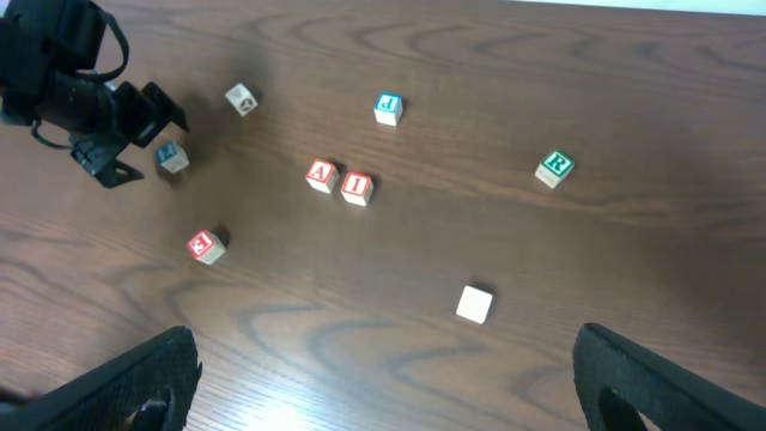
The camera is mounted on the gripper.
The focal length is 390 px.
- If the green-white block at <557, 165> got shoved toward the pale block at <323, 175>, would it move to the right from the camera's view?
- No
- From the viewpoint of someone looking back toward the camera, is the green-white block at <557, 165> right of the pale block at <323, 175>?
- No
